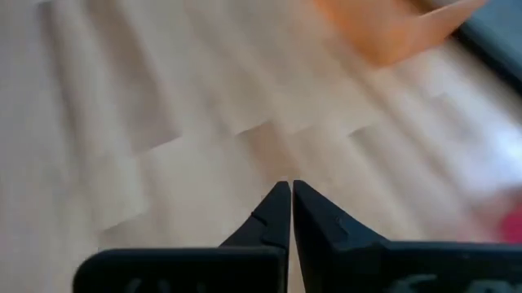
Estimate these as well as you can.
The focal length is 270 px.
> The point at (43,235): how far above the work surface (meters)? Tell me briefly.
Its height is 0.000 m.
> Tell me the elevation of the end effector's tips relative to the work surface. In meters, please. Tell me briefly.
The drop is 0.100 m.
